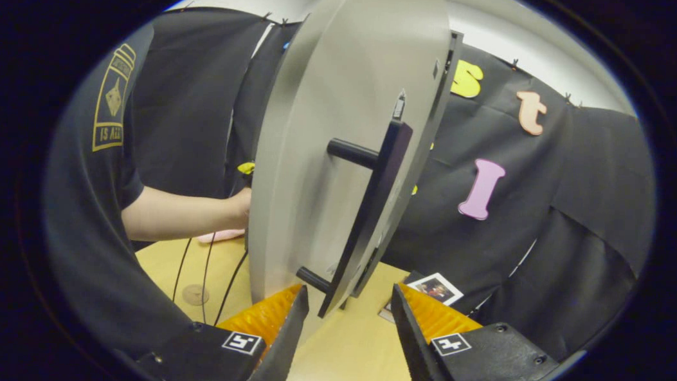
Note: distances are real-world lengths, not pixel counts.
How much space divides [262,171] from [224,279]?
21.34 inches

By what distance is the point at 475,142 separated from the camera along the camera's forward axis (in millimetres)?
675

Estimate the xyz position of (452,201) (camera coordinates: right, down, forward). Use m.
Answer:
(0.445, 0.042, 0.716)

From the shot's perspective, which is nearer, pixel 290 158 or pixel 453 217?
pixel 290 158

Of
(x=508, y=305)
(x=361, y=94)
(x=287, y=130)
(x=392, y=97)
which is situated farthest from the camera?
(x=508, y=305)

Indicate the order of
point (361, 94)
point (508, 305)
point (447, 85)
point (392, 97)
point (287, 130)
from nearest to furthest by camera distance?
point (287, 130)
point (361, 94)
point (392, 97)
point (447, 85)
point (508, 305)

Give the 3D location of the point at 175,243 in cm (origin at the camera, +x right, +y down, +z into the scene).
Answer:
(-58.4, 19.1, 53.0)

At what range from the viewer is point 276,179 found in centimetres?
9.5

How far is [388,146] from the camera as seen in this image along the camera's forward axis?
92 millimetres

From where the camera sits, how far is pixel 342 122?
0.393 feet

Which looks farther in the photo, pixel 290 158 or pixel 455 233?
pixel 455 233

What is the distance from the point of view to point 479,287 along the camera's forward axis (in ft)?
2.226

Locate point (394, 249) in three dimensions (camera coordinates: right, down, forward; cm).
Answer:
(23.4, 27.7, 80.2)

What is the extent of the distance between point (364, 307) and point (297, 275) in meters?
0.438

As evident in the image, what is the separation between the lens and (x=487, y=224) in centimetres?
66.5

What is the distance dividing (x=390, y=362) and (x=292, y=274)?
0.414 m

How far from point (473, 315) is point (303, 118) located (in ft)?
3.912

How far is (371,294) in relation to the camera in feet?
1.706

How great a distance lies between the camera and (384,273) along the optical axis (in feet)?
2.041

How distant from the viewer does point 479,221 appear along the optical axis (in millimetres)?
677

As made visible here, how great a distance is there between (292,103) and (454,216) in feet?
2.651

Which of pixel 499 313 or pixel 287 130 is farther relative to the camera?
pixel 499 313

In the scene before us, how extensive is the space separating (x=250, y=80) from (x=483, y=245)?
1.366 meters
